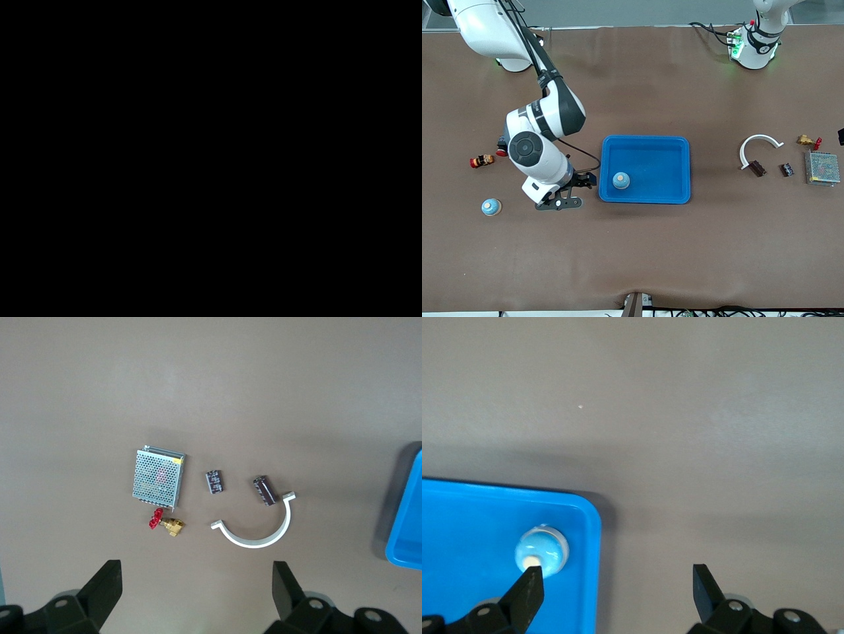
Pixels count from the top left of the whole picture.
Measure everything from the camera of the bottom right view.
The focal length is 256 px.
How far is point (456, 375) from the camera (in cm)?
32.0
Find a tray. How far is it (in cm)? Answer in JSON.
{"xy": [481, 534], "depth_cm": 34.5}
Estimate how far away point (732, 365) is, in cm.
29.4
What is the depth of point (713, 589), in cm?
11.8
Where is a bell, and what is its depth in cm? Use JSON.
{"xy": [540, 551], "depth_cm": 30.6}
